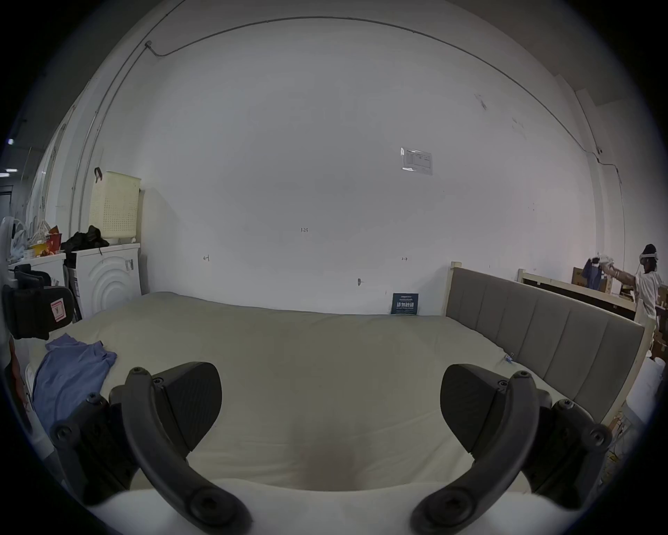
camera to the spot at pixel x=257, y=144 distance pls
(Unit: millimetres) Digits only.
1021
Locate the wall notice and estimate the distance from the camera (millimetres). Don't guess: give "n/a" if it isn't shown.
x=417, y=161, 1072 mm
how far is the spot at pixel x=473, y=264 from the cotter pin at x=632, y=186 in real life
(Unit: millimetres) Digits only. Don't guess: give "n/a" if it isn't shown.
n/a
